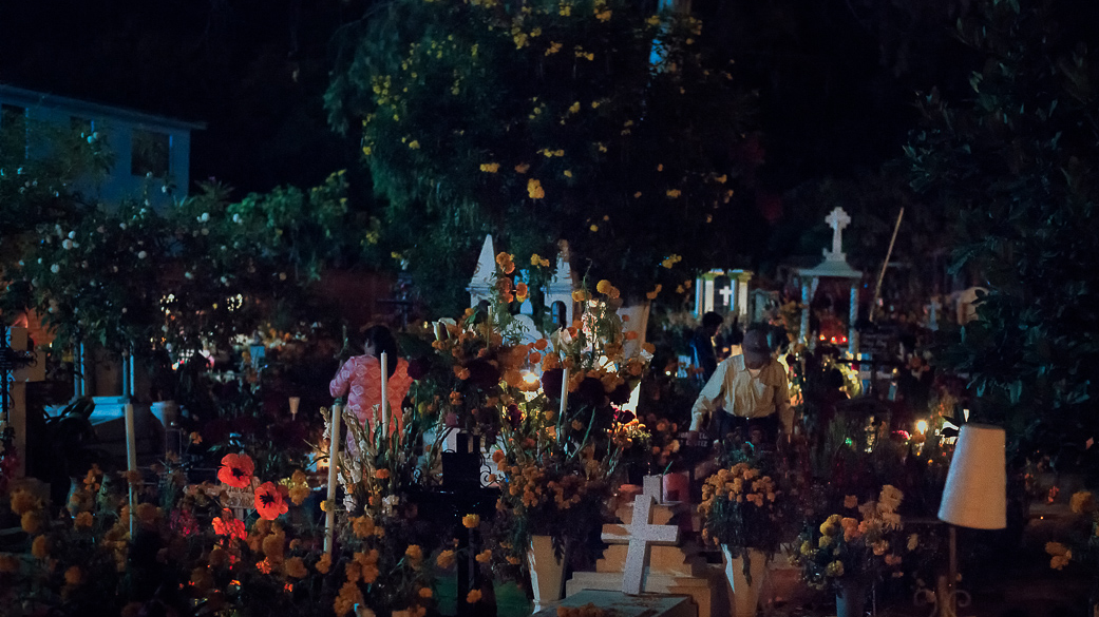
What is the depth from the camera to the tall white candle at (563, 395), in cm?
805.5
